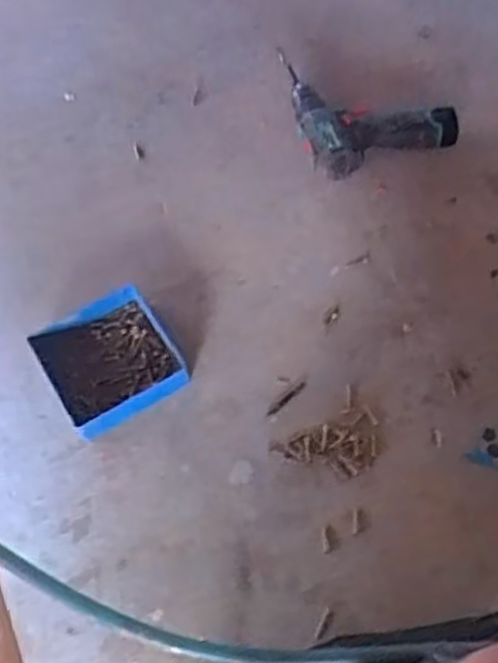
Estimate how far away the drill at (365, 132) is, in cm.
107.3
